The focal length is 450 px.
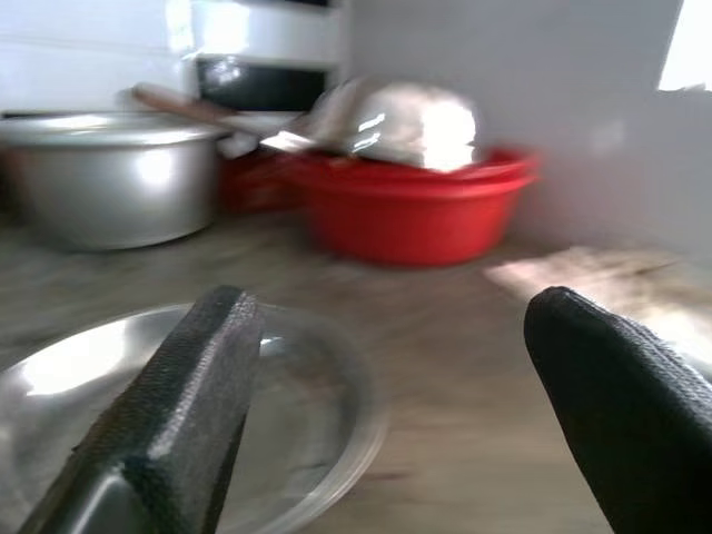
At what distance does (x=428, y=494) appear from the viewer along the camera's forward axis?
8.31 inches

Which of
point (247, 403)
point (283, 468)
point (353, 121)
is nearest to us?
point (247, 403)

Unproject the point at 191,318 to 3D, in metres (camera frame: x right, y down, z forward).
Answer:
(-0.030, 0.010, 0.081)

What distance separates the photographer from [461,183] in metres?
0.42

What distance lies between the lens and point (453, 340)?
34.2 cm

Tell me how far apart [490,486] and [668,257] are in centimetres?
37.6

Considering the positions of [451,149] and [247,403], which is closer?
[247,403]

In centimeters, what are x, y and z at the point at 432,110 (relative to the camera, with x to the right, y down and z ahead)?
(7.5, -15.3, 45.3)

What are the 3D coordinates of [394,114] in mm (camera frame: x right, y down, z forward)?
(37, -150, 456)

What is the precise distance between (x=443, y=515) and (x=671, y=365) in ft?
0.54

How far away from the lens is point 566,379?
86 millimetres

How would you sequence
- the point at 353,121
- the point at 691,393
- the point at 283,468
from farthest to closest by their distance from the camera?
the point at 353,121 → the point at 283,468 → the point at 691,393

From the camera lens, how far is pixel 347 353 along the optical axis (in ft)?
0.87

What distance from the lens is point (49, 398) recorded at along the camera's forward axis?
0.24 m

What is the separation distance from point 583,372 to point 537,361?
18mm

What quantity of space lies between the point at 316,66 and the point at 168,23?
269mm

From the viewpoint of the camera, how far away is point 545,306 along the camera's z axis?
0.09m

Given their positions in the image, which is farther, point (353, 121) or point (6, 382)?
point (353, 121)

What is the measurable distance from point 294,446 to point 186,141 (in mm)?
365

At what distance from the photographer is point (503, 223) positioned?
51.1 centimetres

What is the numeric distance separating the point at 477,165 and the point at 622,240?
0.19 metres

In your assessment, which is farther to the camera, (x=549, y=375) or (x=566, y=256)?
(x=566, y=256)

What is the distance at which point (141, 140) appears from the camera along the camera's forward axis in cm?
43.4
